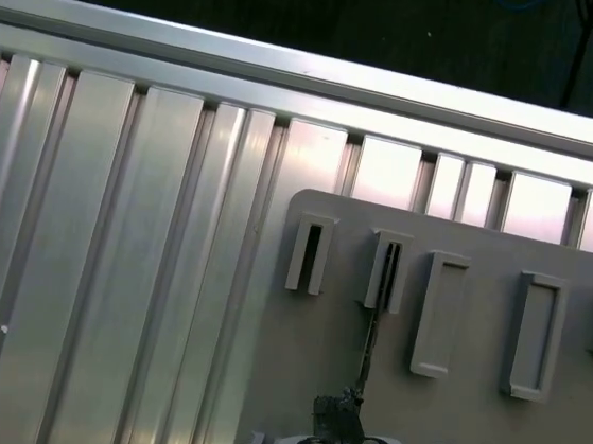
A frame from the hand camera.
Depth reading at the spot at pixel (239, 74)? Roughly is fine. 0.23m.
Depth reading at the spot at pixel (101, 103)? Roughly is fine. 0.23m.
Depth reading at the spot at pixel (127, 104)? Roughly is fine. 0.23m.
